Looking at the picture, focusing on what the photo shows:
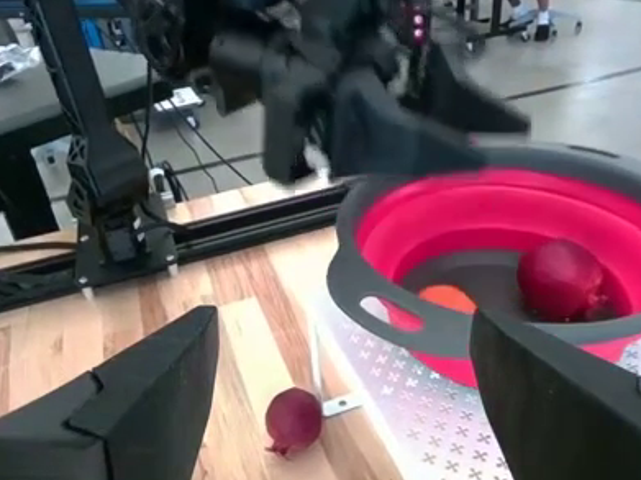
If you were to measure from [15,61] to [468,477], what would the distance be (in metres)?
1.164

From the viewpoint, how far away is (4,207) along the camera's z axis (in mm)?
844

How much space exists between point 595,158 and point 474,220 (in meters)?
0.088

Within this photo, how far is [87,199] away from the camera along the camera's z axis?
1.994 feet

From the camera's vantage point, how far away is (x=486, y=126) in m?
0.325

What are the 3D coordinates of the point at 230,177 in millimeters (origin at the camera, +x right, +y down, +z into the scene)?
(-496, -342, 2882)

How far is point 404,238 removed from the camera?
14.90 inches

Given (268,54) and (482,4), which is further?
(482,4)

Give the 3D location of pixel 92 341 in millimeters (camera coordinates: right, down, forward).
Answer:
(-255, 113, 580)

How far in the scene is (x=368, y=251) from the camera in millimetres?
336

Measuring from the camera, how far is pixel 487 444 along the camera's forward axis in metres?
0.279

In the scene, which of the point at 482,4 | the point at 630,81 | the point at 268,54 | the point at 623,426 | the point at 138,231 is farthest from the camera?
the point at 482,4

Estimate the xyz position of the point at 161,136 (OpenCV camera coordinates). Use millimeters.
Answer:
(-1067, -693, 3494)

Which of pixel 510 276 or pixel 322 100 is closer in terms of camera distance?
pixel 322 100

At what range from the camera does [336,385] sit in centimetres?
49.8

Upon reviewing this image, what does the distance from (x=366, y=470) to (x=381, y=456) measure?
18 millimetres

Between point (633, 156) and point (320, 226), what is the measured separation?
254.9 centimetres

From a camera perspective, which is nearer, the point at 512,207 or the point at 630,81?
the point at 512,207

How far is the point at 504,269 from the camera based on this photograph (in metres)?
0.394

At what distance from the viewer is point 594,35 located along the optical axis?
4580 millimetres

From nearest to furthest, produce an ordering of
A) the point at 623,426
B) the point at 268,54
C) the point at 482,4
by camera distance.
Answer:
the point at 623,426, the point at 268,54, the point at 482,4

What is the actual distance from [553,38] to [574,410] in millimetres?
5229

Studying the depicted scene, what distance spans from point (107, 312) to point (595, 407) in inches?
24.62
